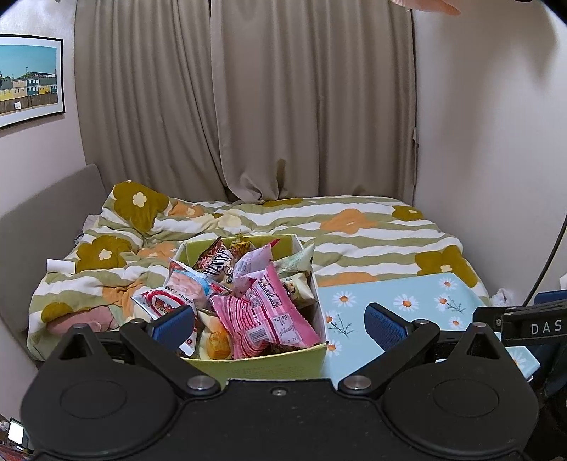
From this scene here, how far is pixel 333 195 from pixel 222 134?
797 millimetres

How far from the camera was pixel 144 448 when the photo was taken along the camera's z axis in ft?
0.12

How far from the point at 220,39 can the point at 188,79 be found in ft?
0.96

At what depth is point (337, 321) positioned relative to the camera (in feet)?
1.64

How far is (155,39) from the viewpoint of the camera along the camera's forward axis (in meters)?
1.05

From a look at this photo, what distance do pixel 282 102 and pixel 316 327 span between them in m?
1.30

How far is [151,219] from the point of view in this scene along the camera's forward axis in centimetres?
118.5

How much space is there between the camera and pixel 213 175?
153.4cm

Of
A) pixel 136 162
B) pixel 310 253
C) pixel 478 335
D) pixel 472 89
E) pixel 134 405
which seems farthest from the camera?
pixel 136 162

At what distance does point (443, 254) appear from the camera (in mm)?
942

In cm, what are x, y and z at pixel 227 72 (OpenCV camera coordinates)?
(-28.6, -94.7, 118.9)

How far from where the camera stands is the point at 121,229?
1.14 meters

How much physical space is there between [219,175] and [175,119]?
446 mm

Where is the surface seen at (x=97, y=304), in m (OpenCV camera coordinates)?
(-0.624, 0.195, 0.731)

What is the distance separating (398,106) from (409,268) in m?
1.09

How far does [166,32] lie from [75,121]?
79.3 centimetres

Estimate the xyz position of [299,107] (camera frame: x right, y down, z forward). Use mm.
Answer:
(111, -789, 1349)

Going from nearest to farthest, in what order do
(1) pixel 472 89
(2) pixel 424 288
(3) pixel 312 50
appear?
(2) pixel 424 288
(1) pixel 472 89
(3) pixel 312 50

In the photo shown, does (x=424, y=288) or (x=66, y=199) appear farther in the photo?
(x=66, y=199)

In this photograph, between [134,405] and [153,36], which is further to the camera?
[153,36]

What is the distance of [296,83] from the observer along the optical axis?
1.28m

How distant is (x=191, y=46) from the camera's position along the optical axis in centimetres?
108.7

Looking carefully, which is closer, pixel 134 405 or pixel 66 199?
pixel 134 405
